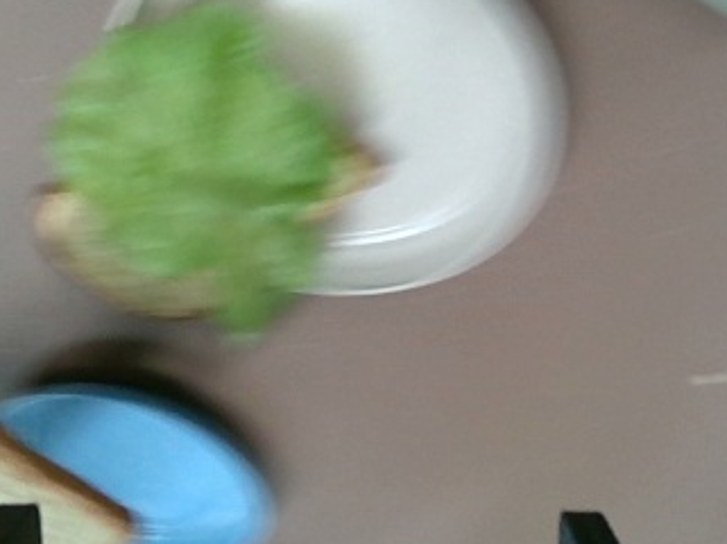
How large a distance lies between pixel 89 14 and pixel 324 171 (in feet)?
0.43

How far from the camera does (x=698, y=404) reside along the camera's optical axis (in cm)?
51.0

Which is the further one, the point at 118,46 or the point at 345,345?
the point at 345,345

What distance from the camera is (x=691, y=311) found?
0.46m

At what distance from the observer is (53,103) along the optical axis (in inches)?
17.11

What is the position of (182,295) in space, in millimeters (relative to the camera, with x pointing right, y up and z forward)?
(-89, -11, 435)

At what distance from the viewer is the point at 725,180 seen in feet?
1.33

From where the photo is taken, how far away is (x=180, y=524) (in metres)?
0.65

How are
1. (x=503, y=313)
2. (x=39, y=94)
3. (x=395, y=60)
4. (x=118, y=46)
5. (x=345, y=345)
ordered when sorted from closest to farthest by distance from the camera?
1. (x=118, y=46)
2. (x=395, y=60)
3. (x=39, y=94)
4. (x=503, y=313)
5. (x=345, y=345)

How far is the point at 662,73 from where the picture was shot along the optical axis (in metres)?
0.37

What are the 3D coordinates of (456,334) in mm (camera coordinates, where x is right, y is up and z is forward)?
(53, -35, 501)

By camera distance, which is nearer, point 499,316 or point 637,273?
point 637,273

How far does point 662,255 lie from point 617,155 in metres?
0.07

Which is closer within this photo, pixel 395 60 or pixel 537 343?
pixel 395 60

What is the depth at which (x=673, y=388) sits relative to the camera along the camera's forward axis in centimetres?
50.4

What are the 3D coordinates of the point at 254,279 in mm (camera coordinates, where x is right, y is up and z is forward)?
(-52, -3, 422)

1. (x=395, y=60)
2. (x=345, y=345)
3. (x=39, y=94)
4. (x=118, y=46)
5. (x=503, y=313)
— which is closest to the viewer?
(x=118, y=46)

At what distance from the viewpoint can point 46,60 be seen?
418 millimetres

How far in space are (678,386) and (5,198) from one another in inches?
15.42

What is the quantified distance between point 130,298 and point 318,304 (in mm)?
108

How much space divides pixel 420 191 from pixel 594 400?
180 mm

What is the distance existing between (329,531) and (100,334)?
0.23 m

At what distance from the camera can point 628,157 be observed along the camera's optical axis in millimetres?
405
